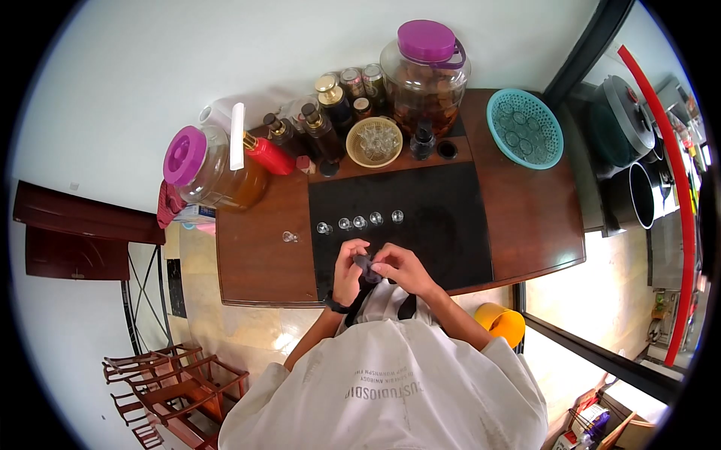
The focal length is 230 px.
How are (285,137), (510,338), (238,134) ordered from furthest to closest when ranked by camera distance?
(510,338) → (285,137) → (238,134)

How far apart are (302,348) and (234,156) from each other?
461 millimetres

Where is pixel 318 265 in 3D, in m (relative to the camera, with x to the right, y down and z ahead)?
(-0.135, 0.127, 0.693)

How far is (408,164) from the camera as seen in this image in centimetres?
69.2

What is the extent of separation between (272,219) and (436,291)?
56.9 cm

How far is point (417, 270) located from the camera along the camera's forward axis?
413mm

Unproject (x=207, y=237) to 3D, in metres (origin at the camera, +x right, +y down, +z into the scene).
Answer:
(-1.239, 0.108, 1.542)

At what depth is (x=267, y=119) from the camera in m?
0.506

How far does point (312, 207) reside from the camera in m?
0.733

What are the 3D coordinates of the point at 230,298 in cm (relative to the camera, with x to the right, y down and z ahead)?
(-49.1, 27.9, 72.8)

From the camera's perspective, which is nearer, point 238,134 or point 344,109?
point 238,134

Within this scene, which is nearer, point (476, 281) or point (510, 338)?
point (476, 281)

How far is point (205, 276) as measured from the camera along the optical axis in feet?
5.024

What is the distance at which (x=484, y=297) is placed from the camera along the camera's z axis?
1257 millimetres

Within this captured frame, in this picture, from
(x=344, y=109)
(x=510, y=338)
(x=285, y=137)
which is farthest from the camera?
(x=510, y=338)

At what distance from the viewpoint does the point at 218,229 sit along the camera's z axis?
0.761 m

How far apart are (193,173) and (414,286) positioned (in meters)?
0.588

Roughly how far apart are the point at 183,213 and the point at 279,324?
102.7 centimetres

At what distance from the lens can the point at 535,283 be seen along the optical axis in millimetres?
1271

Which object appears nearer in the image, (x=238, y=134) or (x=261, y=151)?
(x=238, y=134)

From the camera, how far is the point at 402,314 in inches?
16.06

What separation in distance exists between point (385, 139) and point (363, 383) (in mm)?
626

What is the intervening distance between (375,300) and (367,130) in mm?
481
